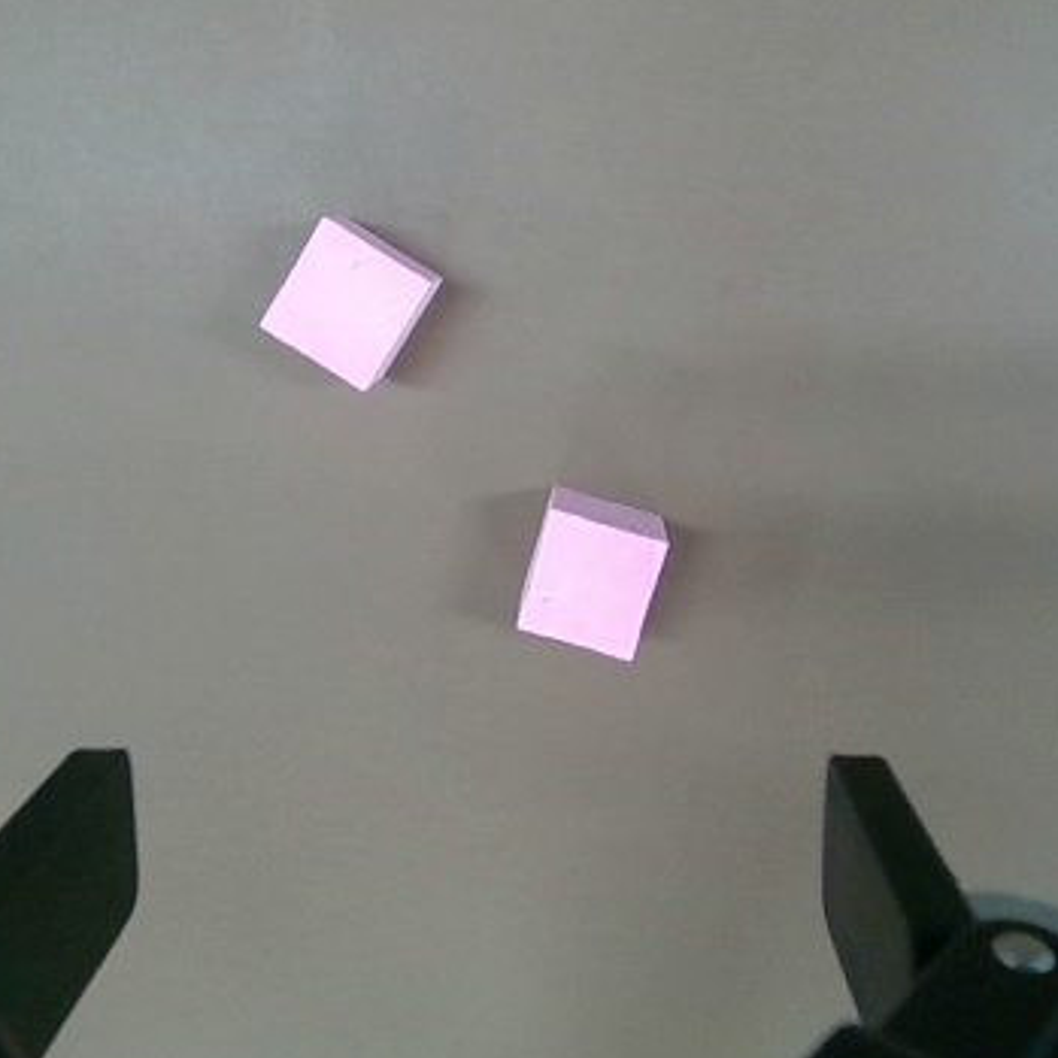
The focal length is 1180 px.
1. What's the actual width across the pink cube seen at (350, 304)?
Around 62 mm across.
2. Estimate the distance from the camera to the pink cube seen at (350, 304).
It's about 565 mm away.
